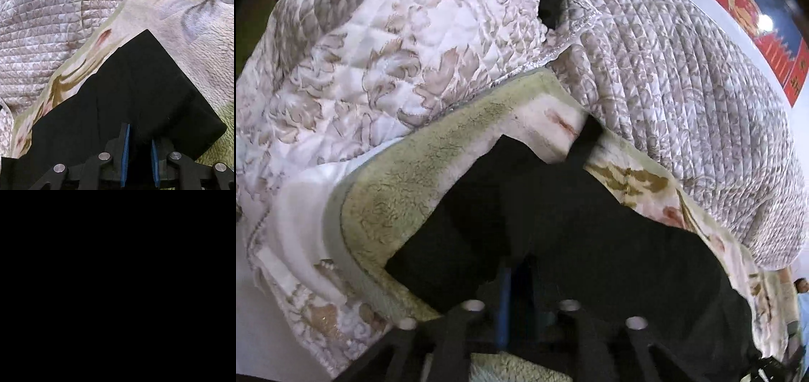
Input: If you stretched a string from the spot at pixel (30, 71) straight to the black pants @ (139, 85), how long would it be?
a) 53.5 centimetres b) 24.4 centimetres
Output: a
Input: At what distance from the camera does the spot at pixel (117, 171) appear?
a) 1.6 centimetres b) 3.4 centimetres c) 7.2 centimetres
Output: c
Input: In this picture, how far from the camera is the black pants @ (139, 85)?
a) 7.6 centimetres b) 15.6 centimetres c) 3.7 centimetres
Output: b
